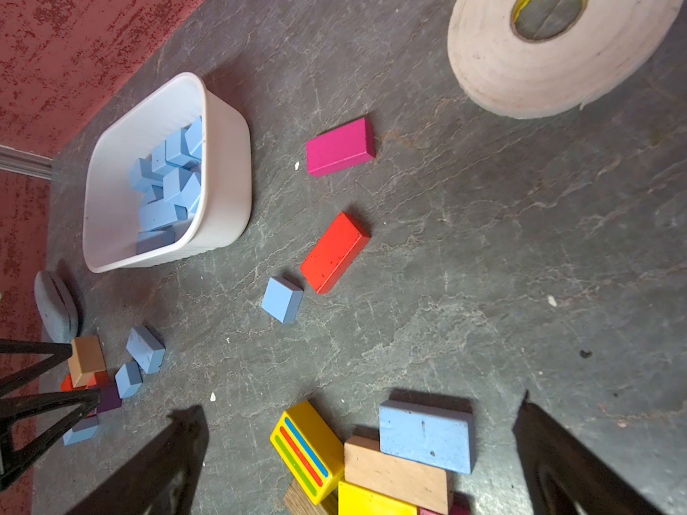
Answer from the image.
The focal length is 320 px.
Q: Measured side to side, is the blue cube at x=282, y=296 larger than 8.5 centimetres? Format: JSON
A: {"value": false}
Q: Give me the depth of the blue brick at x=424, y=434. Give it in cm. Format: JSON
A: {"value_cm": 20}
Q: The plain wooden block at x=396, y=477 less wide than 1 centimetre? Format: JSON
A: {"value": false}
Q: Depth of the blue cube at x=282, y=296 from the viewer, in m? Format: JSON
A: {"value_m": 0.28}
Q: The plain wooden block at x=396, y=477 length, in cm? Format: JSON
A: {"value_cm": 7}
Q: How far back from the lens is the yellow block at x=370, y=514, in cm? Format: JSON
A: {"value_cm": 21}
